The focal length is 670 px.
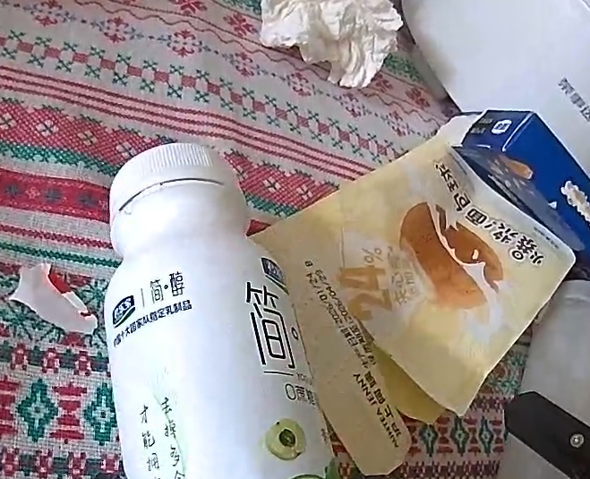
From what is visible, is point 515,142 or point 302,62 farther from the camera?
point 302,62

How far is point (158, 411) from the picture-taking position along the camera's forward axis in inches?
3.89

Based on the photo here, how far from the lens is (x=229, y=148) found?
8.57 inches

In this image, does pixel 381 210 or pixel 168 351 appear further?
pixel 381 210

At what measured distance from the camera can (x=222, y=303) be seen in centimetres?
11.1

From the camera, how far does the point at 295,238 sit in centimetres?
19.6

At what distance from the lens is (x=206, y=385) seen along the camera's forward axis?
0.10 meters

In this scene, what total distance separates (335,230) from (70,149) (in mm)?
99

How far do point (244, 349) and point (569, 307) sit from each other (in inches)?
8.10

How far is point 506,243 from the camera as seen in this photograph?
25.1 centimetres

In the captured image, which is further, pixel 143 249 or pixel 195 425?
pixel 143 249

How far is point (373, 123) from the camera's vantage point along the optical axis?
283mm

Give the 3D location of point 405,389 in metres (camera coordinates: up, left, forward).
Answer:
(-0.054, -0.041, 0.199)

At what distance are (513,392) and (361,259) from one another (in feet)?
0.35

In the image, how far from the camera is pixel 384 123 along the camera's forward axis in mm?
288

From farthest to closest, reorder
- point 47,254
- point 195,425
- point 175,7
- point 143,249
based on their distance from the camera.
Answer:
point 175,7 > point 47,254 > point 143,249 > point 195,425

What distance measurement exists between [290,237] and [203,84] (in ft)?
0.27

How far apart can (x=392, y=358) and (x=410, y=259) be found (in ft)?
0.15

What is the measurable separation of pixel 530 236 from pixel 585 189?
38mm

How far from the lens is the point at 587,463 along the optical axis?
14.7 cm

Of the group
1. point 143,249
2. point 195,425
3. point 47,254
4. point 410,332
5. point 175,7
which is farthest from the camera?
point 175,7

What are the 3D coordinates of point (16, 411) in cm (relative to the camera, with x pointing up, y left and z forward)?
(-4.3, 7.3, 12.8)

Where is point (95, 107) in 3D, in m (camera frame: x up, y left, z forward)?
(0.051, 0.072, 0.194)
